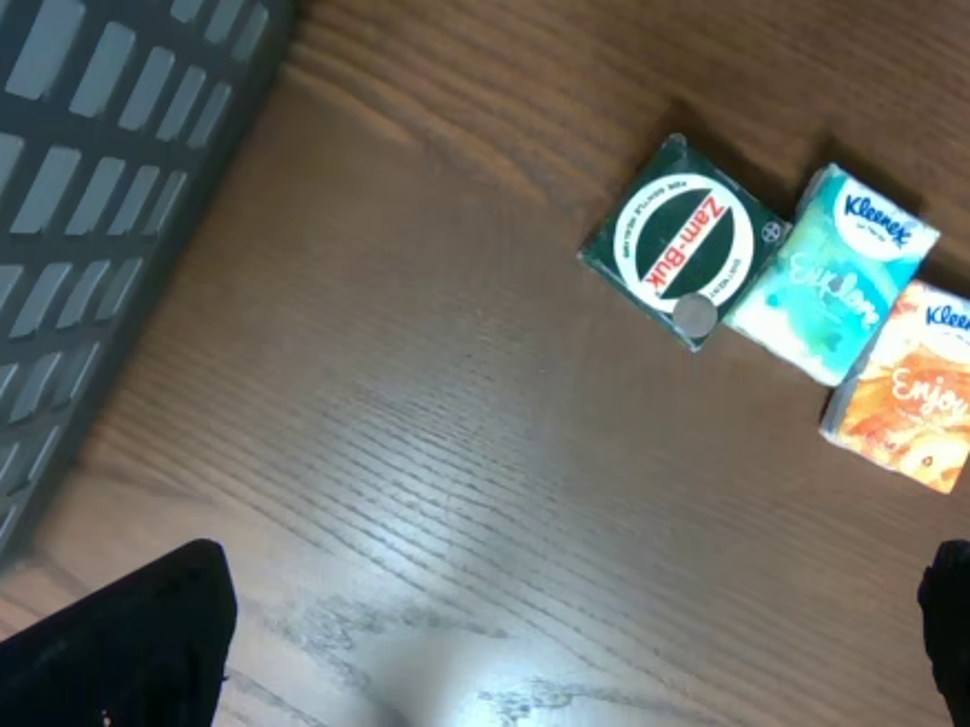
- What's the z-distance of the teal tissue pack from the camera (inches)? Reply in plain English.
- 11.0 inches or so.
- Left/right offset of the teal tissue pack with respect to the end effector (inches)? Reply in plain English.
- 3.8 inches to the right to line up with the teal tissue pack.
